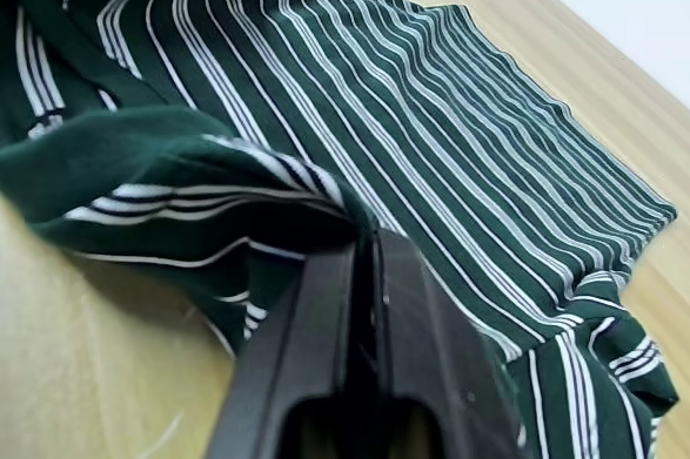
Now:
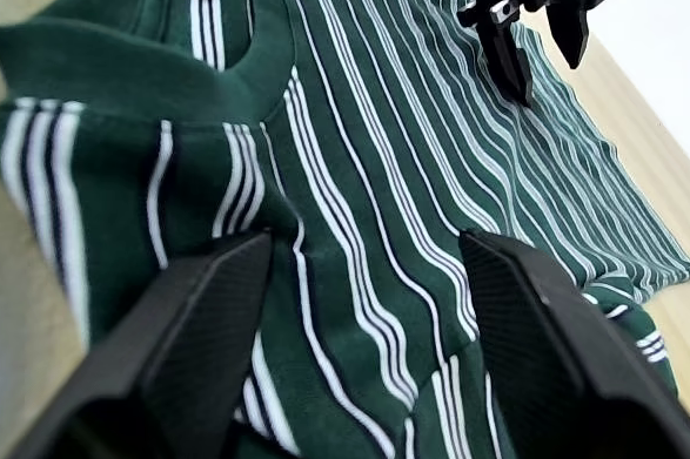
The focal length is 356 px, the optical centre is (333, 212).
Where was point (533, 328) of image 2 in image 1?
on the gripper
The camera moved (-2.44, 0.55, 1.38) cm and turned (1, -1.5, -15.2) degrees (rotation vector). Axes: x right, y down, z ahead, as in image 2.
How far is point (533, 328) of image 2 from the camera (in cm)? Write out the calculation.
Same point in image 1: it moves with the camera, so can't triangulate
Depth ≈ 6.2 cm
